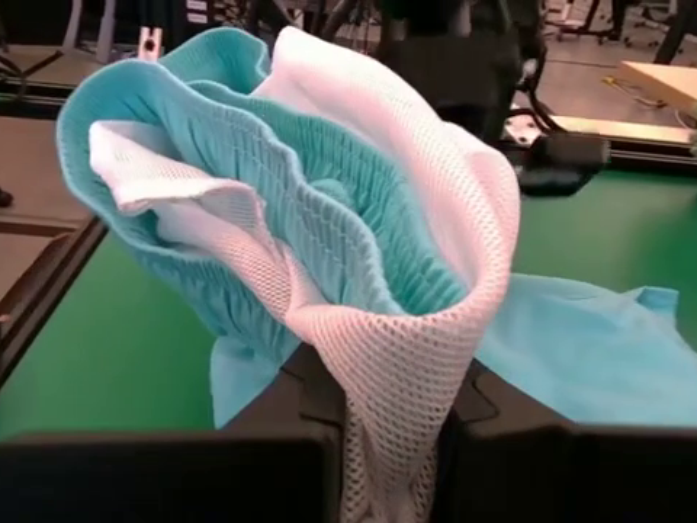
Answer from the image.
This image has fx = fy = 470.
Report the depth value at the point at [100, 359]. Reply in plain English.
Its depth is about 10.0 inches.
Report the depth value at the point at [395, 327]. Reply in plain English.
Its depth is about 2.7 inches.
Report the depth value at the point at [301, 299]. Reply in plain English.
Its depth is about 3.6 inches.
Report the depth value at the point at [610, 259]. Reply in plain English.
Its depth is about 16.0 inches.
